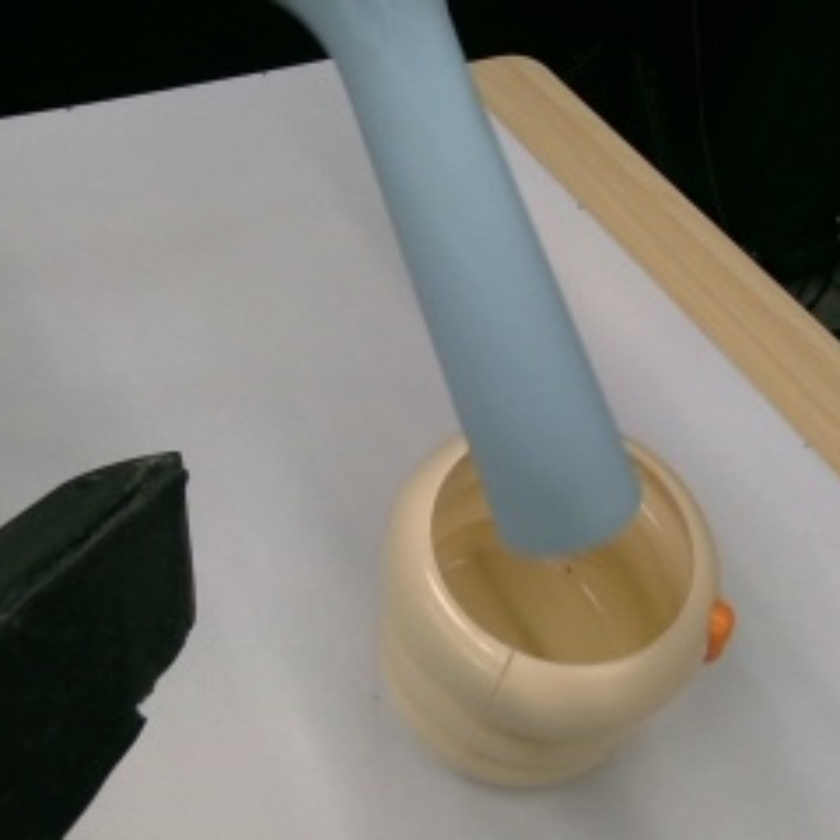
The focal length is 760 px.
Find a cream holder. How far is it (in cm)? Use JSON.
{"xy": [505, 691], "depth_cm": 20.0}
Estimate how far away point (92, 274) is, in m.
0.387
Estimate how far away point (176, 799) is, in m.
0.255
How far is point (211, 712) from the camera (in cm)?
27.2
